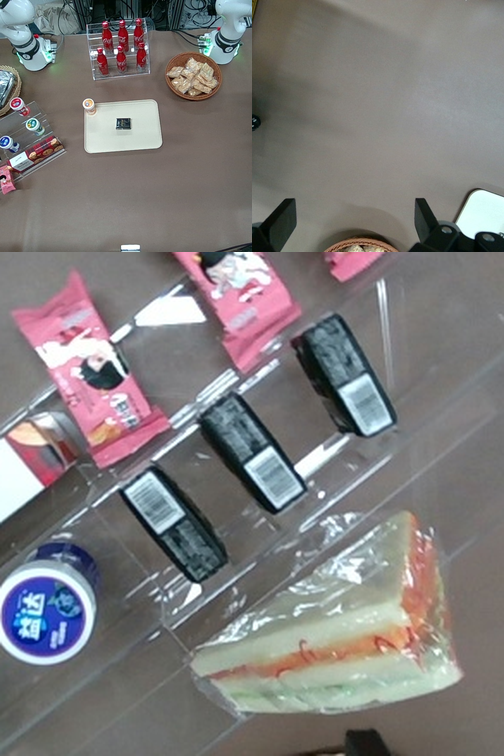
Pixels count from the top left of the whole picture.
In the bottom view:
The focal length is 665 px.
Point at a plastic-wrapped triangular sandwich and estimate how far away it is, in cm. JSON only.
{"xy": [337, 631], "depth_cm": 30.5}
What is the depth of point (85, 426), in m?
0.449
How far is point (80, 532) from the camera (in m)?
0.510
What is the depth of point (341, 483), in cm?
52.9
